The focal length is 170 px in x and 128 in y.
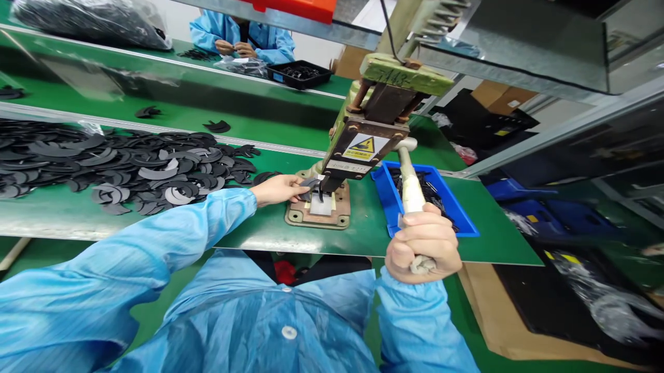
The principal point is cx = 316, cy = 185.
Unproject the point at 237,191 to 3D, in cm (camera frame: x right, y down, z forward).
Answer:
(-14.2, 1.5, 29.8)

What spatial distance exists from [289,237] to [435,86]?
0.414 meters

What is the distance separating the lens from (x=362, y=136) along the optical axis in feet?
0.688

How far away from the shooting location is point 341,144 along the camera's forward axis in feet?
0.737

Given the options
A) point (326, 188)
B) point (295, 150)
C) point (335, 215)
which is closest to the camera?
point (326, 188)

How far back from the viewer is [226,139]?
1.873 feet

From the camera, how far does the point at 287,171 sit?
0.535 metres

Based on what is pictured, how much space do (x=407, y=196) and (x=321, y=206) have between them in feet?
0.682

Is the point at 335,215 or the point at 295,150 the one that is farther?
the point at 295,150

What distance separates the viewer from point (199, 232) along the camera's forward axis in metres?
0.245

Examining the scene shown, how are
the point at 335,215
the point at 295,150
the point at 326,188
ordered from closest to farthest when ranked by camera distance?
the point at 326,188, the point at 335,215, the point at 295,150

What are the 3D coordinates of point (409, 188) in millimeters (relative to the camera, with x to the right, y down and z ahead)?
(135, 6, 240)

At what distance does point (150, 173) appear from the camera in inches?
16.06

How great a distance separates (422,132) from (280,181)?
1.124 metres

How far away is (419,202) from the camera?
22.8 centimetres

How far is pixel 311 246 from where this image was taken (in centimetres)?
39.2

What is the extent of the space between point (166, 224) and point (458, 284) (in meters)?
2.216

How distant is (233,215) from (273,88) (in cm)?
93.1

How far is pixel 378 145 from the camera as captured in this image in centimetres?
22.3

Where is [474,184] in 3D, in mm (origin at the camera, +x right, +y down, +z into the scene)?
(767, -6, 803)

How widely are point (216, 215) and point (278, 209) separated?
186 mm
